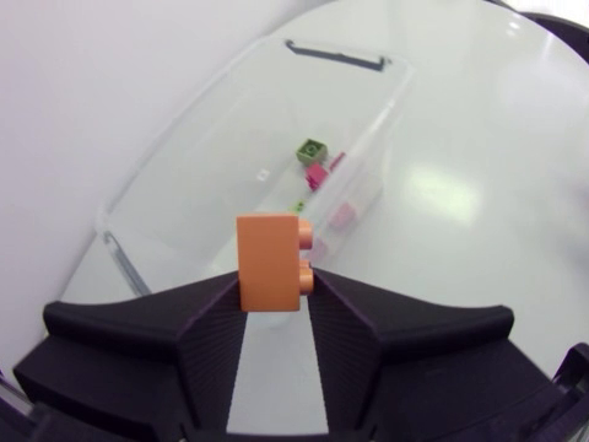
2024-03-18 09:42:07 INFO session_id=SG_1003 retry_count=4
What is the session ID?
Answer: The session ID is SG_1003.
Say whether the orange duplo brick at (270, 260) is located less than 9 inches from the camera that shot this.
Answer: Yes
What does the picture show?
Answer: A dark gripper holds an orange toy brick above a white surface, near a clear plastic container with a few small colourful pieces in it.
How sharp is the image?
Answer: Somewhat soft and slightly blurry.
Report the point-to-point distance between the orange duplo brick at (270, 260) and the point at (200, 93). Reply in plain English.
Answer: That's roughly 9.0 inches.
Which is more close to camera, the point at (97, 197) or the point at (324, 265)? Reply in plain English.
Answer: The point at (324, 265) is the nearer one.
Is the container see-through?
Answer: Yes, it's clear.
